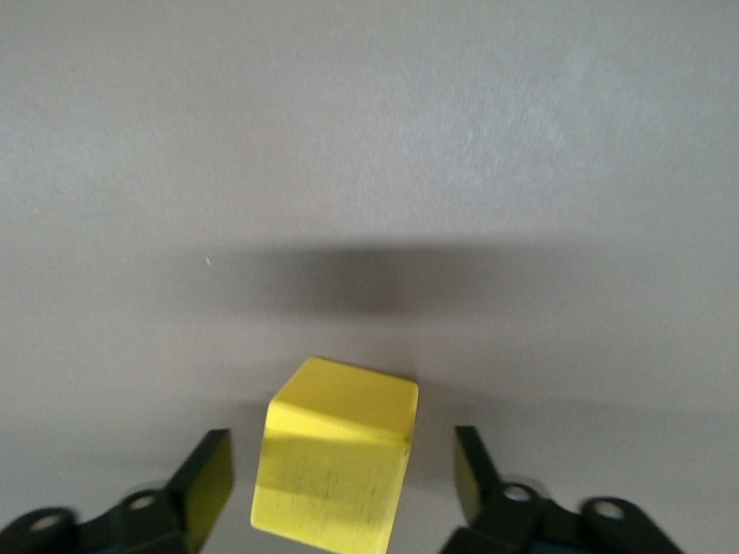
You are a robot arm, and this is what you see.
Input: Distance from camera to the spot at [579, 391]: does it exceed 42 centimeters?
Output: No.
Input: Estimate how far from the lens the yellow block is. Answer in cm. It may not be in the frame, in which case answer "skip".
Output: 15.2 centimeters.
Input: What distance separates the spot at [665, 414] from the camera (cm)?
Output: 17.5 centimeters.
